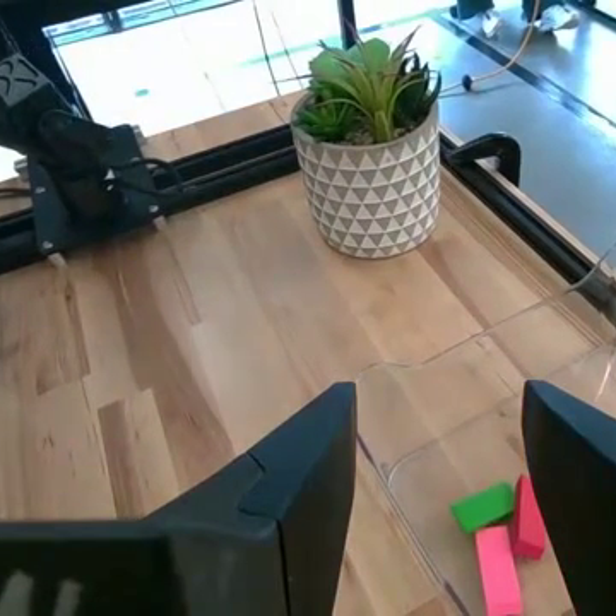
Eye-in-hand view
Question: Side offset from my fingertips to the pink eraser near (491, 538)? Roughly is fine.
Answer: right by 5 cm

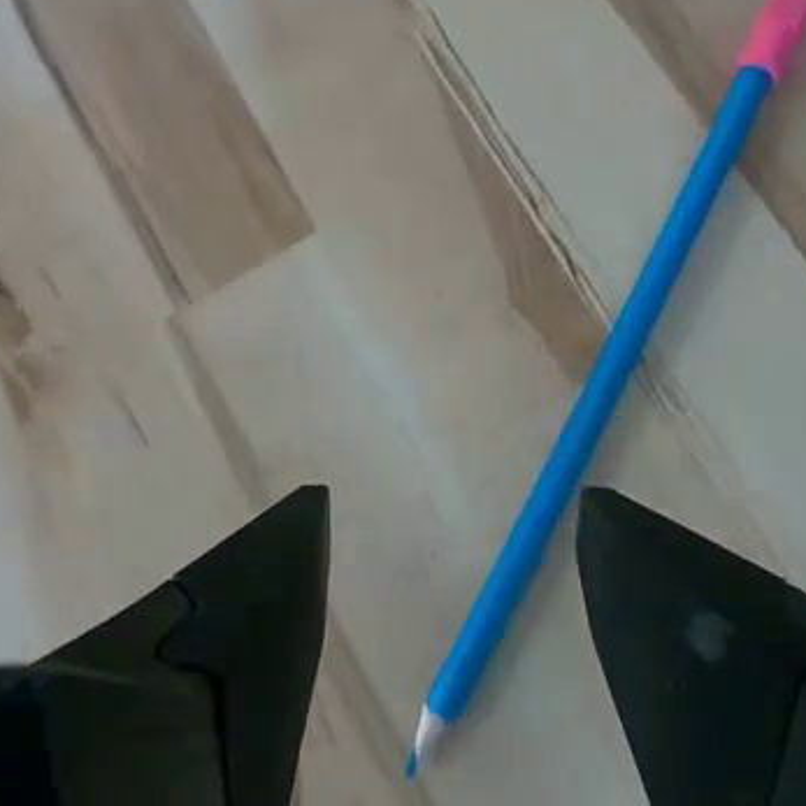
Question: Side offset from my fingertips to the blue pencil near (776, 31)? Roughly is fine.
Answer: right by 7 cm

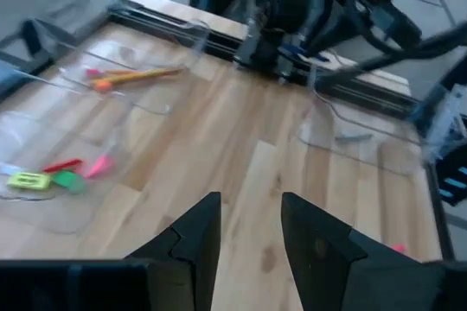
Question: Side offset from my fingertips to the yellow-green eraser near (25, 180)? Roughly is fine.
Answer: left by 29 cm

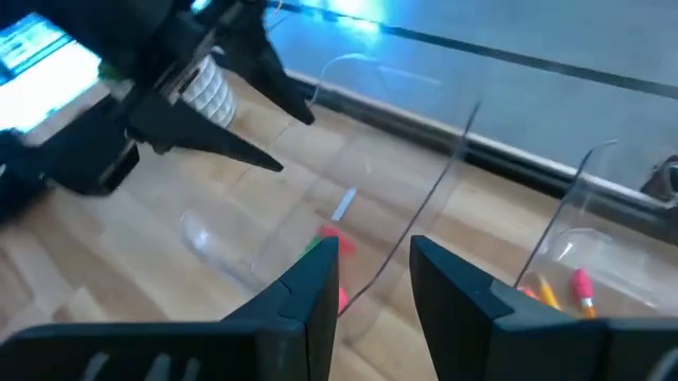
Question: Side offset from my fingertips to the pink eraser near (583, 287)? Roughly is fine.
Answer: right by 19 cm

